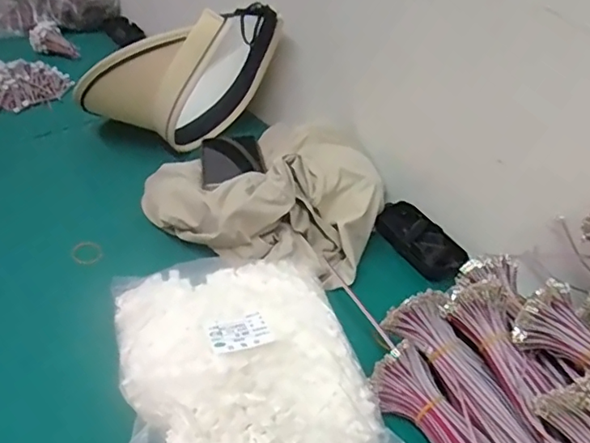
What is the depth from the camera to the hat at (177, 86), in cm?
69.3
